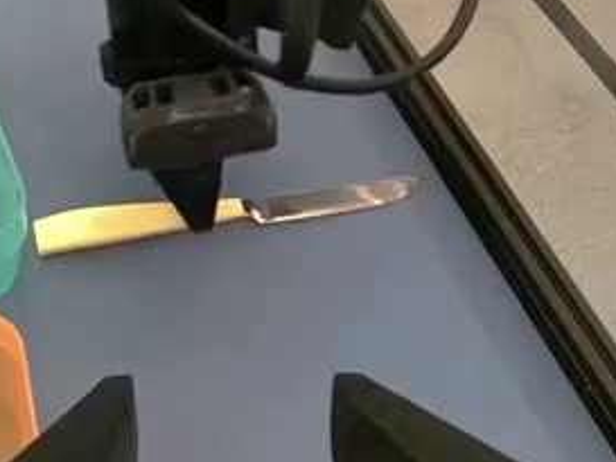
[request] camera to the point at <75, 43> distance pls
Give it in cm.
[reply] 44.9 cm
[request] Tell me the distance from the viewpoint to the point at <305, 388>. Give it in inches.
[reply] 14.2 in
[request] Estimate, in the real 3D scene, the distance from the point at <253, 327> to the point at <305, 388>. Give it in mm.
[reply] 40 mm
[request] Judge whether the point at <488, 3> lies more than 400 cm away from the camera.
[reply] no
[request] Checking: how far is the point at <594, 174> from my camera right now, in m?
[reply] 1.742 m
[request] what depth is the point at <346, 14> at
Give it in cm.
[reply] 34.7 cm
